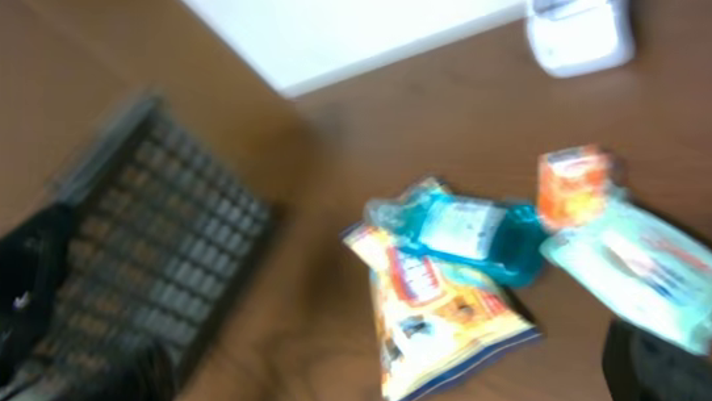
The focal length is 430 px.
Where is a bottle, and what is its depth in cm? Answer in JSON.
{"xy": [482, 234], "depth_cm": 37.7}
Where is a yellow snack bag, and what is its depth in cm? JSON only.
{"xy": [448, 324], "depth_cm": 35.6}
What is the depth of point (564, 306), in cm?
33.7
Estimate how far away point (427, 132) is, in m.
0.588
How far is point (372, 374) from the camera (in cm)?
42.2
